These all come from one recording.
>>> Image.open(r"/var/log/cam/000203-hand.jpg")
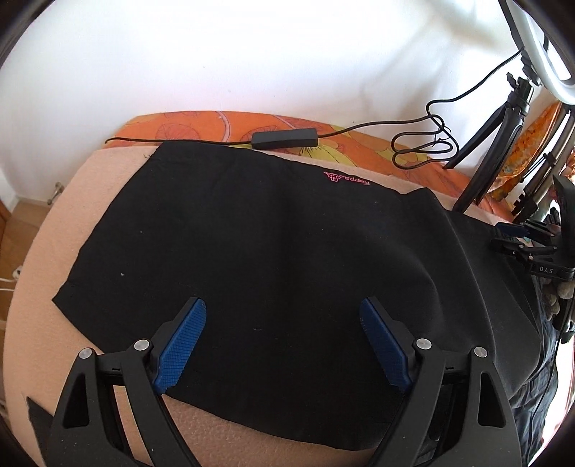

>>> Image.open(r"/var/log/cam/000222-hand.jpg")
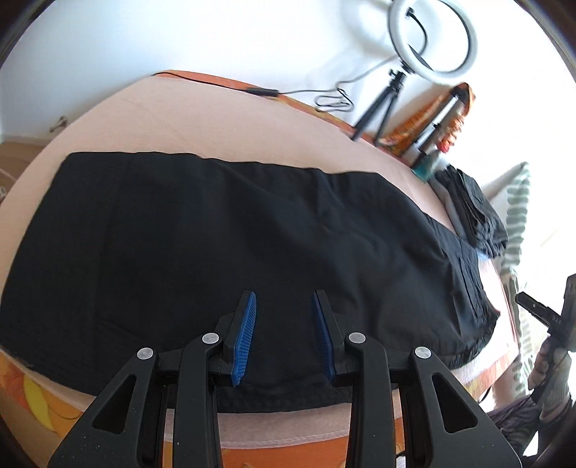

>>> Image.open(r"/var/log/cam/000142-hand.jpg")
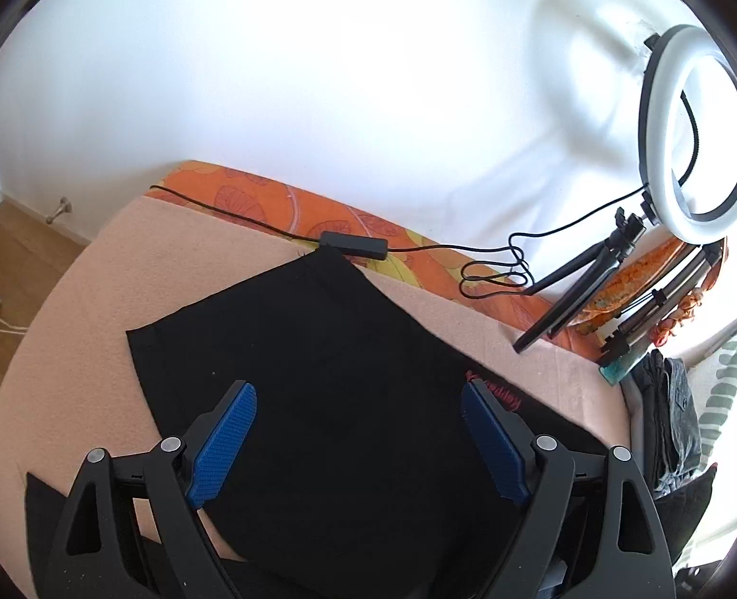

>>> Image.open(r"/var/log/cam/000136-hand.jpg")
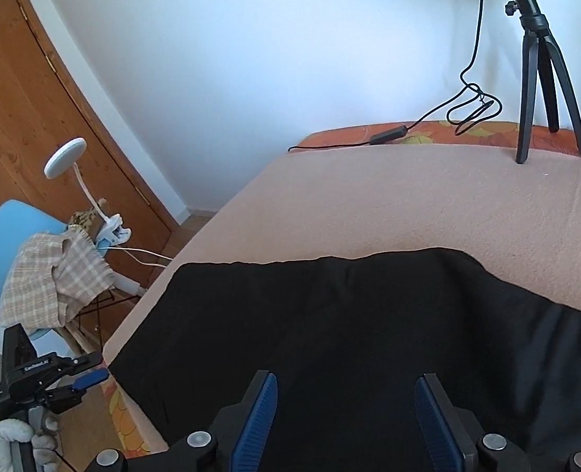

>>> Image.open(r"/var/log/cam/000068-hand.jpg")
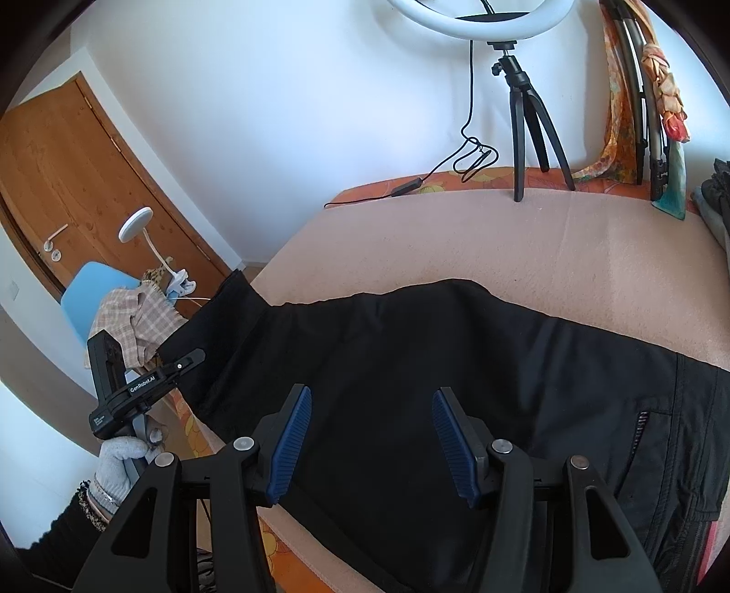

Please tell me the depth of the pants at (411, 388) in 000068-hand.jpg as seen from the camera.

22.1 cm

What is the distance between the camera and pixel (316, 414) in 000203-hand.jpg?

8.8 cm

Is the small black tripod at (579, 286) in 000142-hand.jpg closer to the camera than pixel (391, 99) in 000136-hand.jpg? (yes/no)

yes

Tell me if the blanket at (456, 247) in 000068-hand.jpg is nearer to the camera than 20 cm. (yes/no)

no

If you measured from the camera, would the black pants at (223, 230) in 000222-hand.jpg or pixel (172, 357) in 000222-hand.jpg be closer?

pixel (172, 357) in 000222-hand.jpg

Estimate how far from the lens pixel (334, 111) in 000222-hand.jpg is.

48.4 cm

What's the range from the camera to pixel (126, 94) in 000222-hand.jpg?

23.9 cm

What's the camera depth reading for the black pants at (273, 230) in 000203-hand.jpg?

15.3 cm

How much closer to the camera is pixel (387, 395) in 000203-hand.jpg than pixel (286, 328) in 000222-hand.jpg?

5.1 cm

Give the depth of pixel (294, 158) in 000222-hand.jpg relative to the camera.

27.9 cm

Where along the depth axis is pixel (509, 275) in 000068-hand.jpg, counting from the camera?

25.6 cm

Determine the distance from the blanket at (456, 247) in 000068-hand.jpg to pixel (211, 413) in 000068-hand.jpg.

37.6 cm

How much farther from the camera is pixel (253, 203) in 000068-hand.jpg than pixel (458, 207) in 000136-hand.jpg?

67.2 cm

